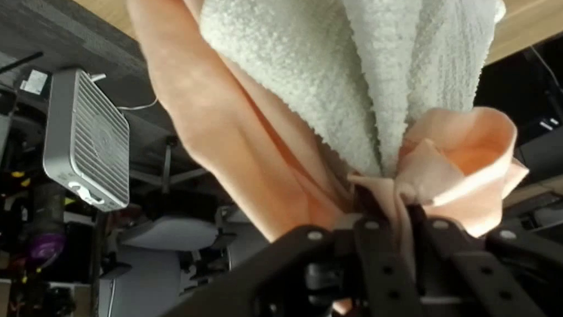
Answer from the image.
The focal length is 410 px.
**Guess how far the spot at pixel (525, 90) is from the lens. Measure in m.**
around 2.06 m

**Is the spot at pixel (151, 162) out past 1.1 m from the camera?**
yep

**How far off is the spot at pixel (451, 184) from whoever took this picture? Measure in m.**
around 0.14 m

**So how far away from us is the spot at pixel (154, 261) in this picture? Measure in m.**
around 2.59 m

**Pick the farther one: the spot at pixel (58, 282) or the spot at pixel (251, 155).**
the spot at pixel (58, 282)

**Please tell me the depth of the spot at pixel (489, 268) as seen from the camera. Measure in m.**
around 0.09 m

